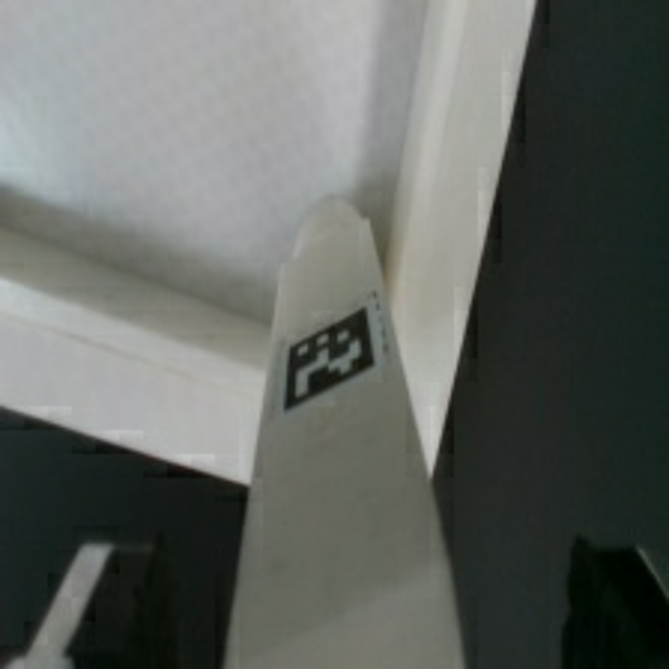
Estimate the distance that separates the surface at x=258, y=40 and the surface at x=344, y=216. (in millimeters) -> 46
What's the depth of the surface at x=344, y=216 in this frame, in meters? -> 0.175
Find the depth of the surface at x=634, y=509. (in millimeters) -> 220
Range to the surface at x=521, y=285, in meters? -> 0.193
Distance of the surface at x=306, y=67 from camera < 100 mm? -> No
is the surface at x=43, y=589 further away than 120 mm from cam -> Yes
